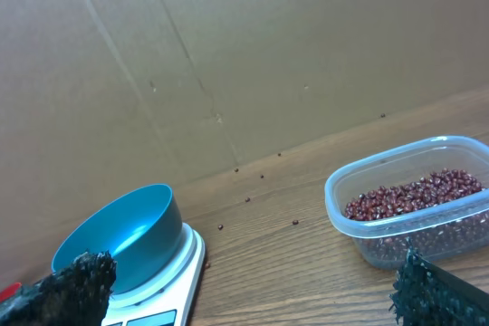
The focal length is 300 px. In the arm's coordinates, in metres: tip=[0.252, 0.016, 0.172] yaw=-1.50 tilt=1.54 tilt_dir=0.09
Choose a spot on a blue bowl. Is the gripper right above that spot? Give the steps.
Blue bowl: pixel (132, 229)
Going straight down, the gripper lands: below the image
Gap right in the image ≈ -0.270 m
Gap up in the image ≈ 0.293 m
Image right, in the arm's axes = (cos(yaw), sin(yaw)) = (cos(-1.50), sin(-1.50)) = (0.071, -0.997)
Image up, in the arm's axes = (-sin(yaw), cos(yaw)) = (0.997, 0.071)
Move = gap right × image right + gap up × image up = -0.270 × (0.071, -0.997) + 0.293 × (0.997, 0.071) = (0.273, 0.290) m
New position = tip + move = (0.252, 0.016) + (0.273, 0.290) = (0.525, 0.306) m
Length of the move = √(0.273² + 0.290²) = 0.398 m
Lined up (within 0.02 m)? 0.398 ≥ 0.02, so no
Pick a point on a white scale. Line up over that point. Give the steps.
White scale: pixel (155, 304)
Going straight down, the gripper lands: below the image
Gap right in the image ≈ -0.199 m
Gap up in the image ≈ 0.161 m
Image right, in the arm's axes = (cos(yaw), sin(yaw)) = (cos(-1.50), sin(-1.50)) = (0.071, -0.997)
Image up, in the arm's axes = (-sin(yaw), cos(yaw)) = (0.997, 0.071)
Move = gap right × image right + gap up × image up = -0.199 × (0.071, -0.997) + 0.161 × (0.997, 0.071) = (0.146, 0.210) m
New position = tip + move = (0.252, 0.016) + (0.146, 0.210) = (0.398, 0.226) m
Length of the move = √(0.146² + 0.210²) = 0.256 m
Lined up to begin with (within 0.02 m)? 0.256 ≥ 0.02, so no
